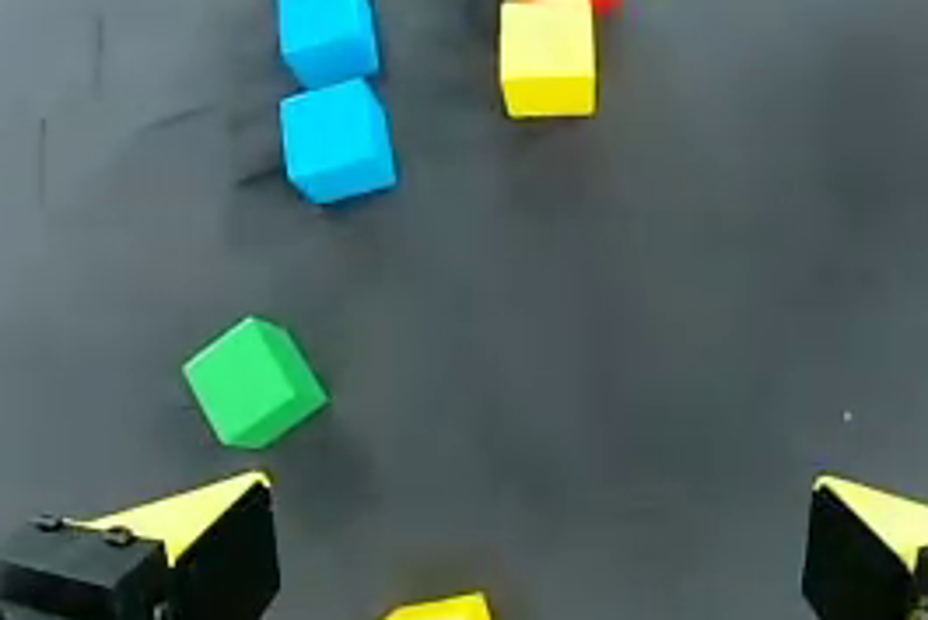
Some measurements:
1. Judging by the image, how wide do you think the blue cube at column 337, row 124 is?
3.6 centimeters
2. What's the depth to the blue cube at column 337, row 124?
23.5 centimeters
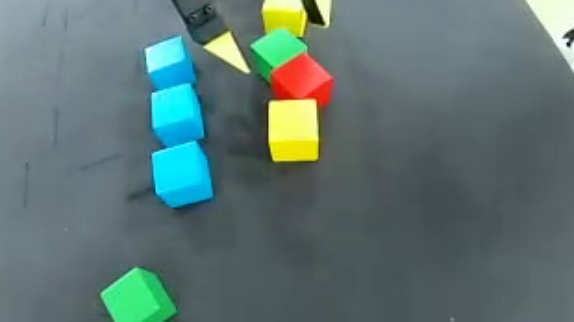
3. Judging by the image, how wide do you think the red cube at column 300, row 78 is?
4.1 centimeters
4. What's the depth to the green cube at column 136, row 300?
21.1 centimeters
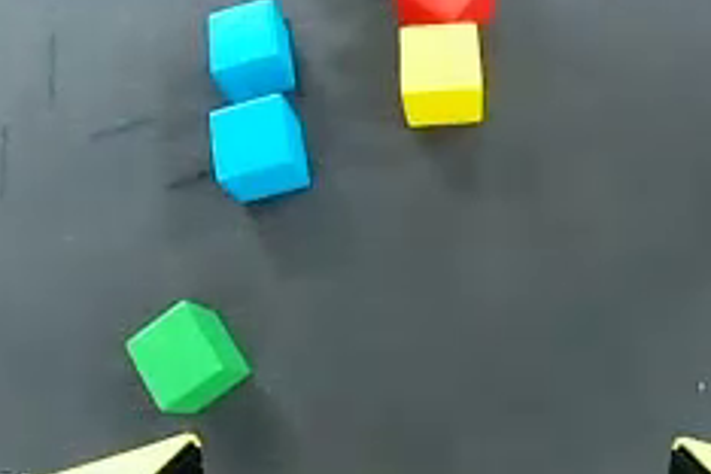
5. Judging by the image, how wide do you think the yellow cube at column 442, row 71 is?
3.0 centimeters
6. What's the depth to the yellow cube at column 442, row 71?
23.5 centimeters
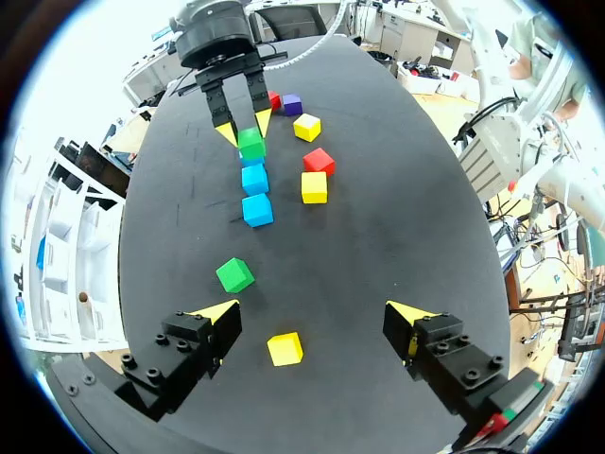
7. What's the depth to the red cube at column 318, row 161?
24.7 centimeters
